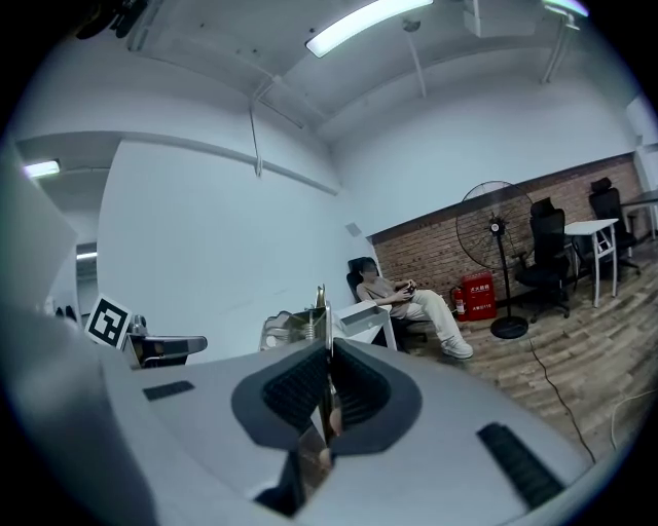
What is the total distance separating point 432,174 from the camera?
1.587 meters

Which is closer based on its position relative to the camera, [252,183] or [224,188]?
[224,188]

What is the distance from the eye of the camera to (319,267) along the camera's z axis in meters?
1.477

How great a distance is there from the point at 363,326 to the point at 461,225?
6.254 ft

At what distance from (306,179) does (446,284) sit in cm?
221.6

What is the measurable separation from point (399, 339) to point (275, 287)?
147.9cm

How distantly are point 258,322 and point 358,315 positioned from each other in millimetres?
606

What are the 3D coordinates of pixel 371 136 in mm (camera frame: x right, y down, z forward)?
(602, -1920, 1925)

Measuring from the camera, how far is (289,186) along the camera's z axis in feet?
4.736

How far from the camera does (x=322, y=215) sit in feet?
5.864

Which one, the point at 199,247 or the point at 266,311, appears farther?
the point at 266,311

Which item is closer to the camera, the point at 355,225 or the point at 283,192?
the point at 283,192

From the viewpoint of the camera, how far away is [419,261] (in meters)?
1.980

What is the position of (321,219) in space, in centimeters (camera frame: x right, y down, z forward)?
(-12.0, -50.1, 173.9)

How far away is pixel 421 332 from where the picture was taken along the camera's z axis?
161.8 cm

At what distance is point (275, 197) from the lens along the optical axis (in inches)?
49.37

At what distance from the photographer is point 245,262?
0.911 metres

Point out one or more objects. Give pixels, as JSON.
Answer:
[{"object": "container", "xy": [360, 317]}]
